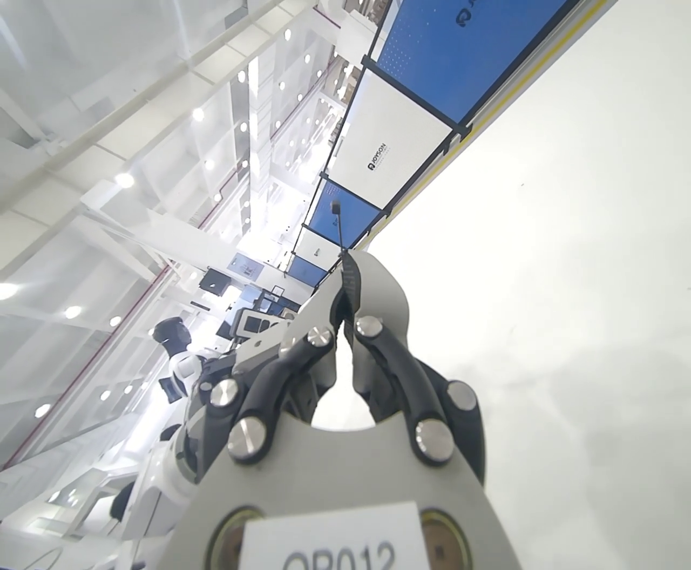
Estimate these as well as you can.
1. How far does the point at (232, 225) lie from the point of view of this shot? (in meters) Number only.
5.265
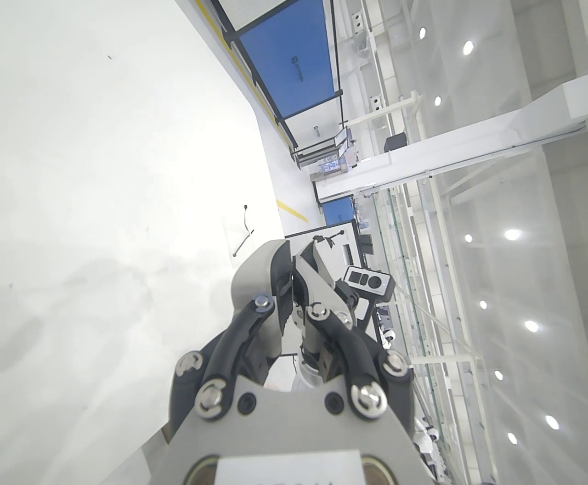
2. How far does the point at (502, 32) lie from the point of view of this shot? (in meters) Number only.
2.459
